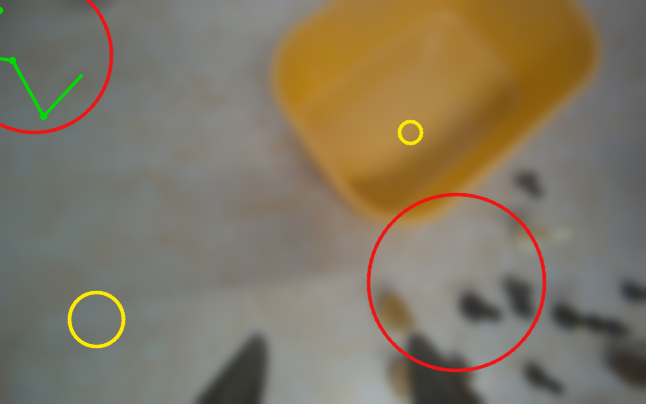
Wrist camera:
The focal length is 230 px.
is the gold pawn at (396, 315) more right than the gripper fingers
yes
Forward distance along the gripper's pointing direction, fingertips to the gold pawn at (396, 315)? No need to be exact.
60 mm
